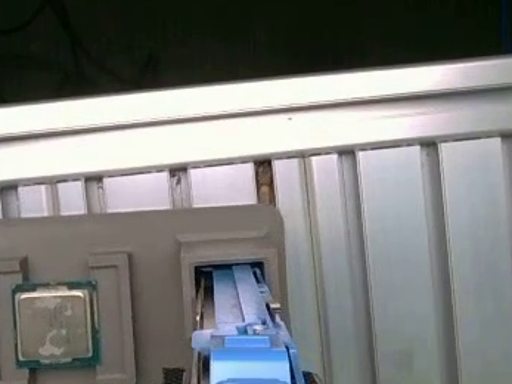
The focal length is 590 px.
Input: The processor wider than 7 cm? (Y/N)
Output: N.
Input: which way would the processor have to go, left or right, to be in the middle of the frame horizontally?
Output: right
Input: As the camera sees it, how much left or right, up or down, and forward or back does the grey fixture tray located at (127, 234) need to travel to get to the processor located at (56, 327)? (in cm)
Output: left by 2.9 / down by 3.9 / back by 1.3
